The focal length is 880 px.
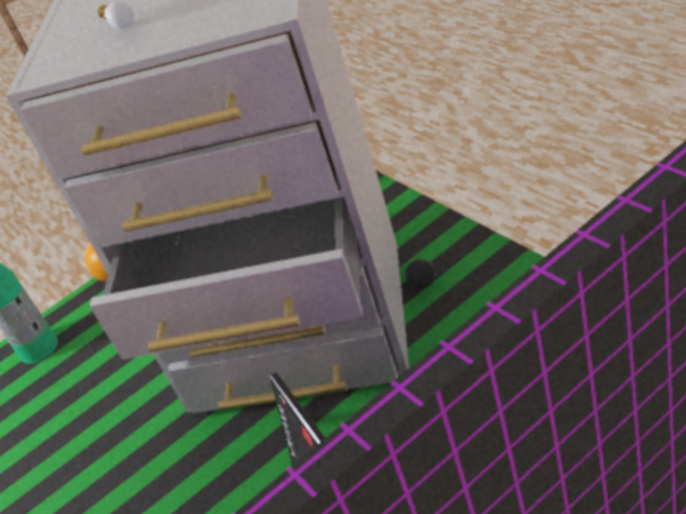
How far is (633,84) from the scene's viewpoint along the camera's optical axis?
2.663m

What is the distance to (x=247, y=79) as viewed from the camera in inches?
30.79

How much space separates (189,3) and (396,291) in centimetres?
46.2

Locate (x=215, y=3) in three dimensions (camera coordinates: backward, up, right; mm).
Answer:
(-826, 241, -121)

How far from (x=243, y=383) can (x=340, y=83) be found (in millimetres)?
374

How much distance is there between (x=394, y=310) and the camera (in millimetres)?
1051

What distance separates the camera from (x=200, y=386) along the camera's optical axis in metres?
1.068

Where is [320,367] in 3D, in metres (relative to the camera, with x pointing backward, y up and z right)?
(-1.046, -0.129, -0.027)

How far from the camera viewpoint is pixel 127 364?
1.210 metres

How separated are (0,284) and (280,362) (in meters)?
0.421

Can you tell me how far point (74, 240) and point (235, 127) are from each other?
2.128 meters

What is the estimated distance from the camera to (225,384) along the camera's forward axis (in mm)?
1066

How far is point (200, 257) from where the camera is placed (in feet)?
3.321

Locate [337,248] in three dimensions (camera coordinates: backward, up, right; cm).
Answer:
(-86.2, 0.8, -0.5)

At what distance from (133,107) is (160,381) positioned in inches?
19.07

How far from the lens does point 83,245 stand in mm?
2764

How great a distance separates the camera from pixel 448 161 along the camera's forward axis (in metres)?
2.615
